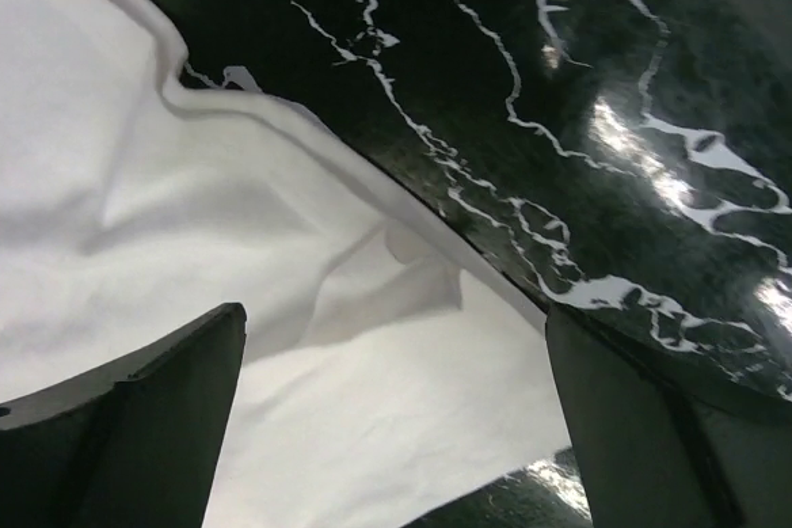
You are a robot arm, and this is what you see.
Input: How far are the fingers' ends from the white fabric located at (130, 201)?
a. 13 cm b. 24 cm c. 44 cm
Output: a
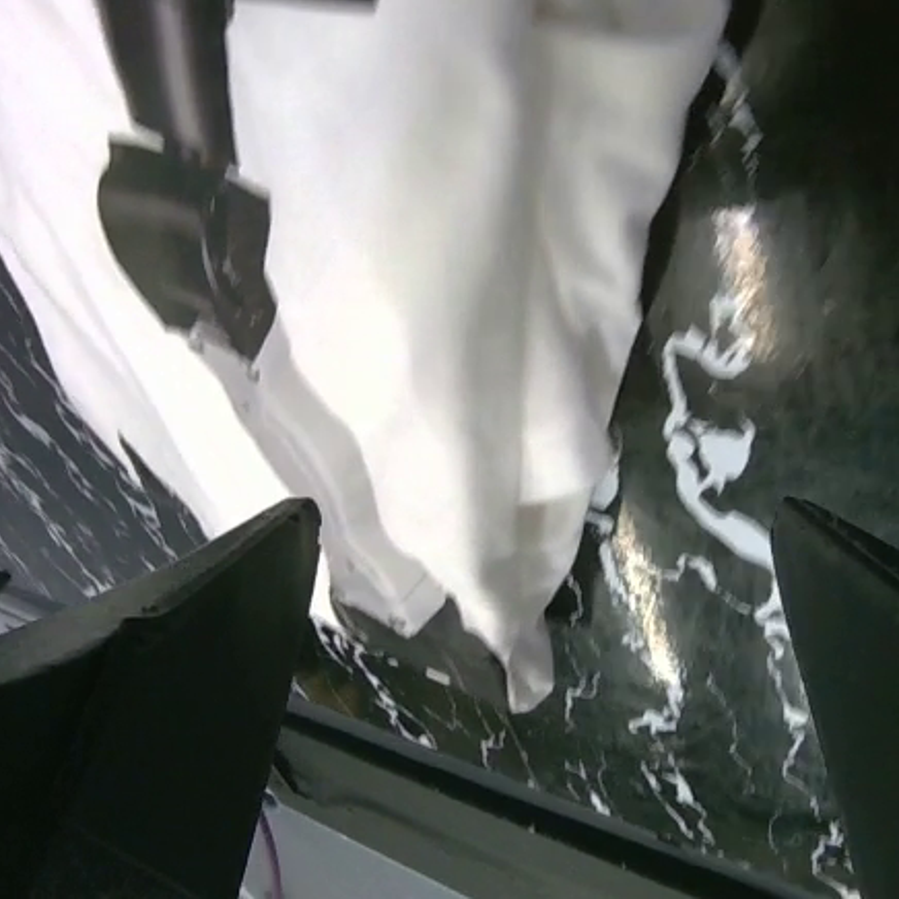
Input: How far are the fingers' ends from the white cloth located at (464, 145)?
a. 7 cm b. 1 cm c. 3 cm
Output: a
